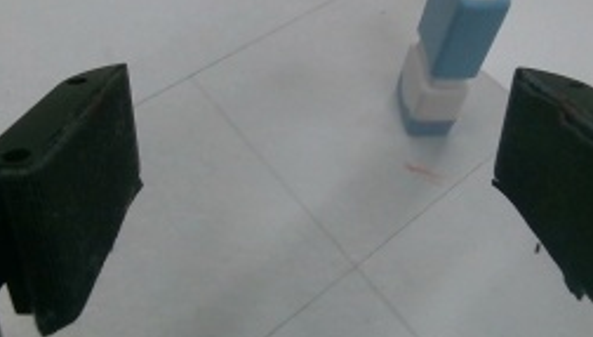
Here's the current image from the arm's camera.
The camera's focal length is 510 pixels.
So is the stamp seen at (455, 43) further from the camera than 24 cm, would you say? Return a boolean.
False
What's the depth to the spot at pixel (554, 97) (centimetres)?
9.2 cm.
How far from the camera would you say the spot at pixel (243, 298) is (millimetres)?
149 mm.
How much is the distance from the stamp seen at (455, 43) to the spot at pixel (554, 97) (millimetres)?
56 mm.
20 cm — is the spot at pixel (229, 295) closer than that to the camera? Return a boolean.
True
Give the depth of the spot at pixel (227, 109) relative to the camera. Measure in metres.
0.181 m.
